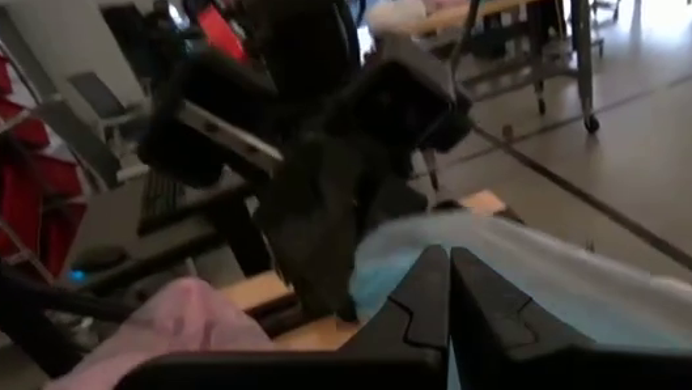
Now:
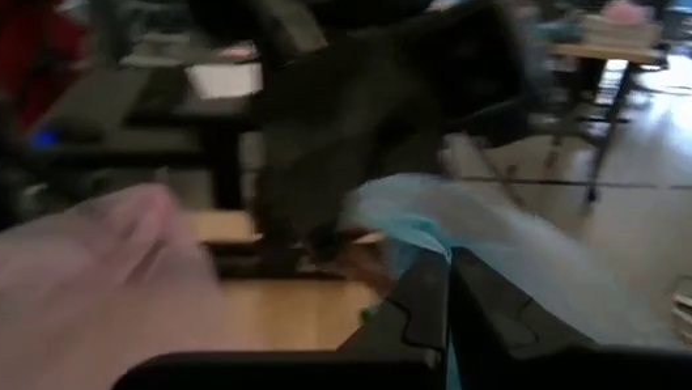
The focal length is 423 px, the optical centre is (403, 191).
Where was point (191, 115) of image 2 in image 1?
[194, 202]
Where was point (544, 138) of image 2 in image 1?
[527, 88]
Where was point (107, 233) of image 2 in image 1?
[161, 335]
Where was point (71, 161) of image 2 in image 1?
[107, 285]
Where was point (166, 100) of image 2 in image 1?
[167, 197]
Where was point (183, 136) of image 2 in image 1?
[194, 224]
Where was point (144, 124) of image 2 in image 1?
[157, 228]
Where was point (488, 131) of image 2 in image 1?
[421, 132]
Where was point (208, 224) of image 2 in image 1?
[243, 294]
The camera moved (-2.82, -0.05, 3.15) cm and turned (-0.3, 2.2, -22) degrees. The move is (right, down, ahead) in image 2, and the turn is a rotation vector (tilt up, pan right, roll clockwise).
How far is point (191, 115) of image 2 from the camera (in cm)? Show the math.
Match in image 1: (194, 202)
Lens distortion: small
With the camera's turn undone = (194, 202) rotated by (0.3, -2.2, 22) degrees = (186, 116)
Disparity in x = 186 - 191 = -5 px, too small to triangulate
Estimated depth ≈ 89.1 cm
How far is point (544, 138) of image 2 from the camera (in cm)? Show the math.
Match in image 1: (527, 88)
Lens distortion: small
With the camera's turn undone = (527, 88) rotated by (0.3, -2.2, 22) degrees = (540, 137)
Disparity in x = 540 - 544 = -4 px, too small to triangulate
Estimated depth ≈ 320.4 cm
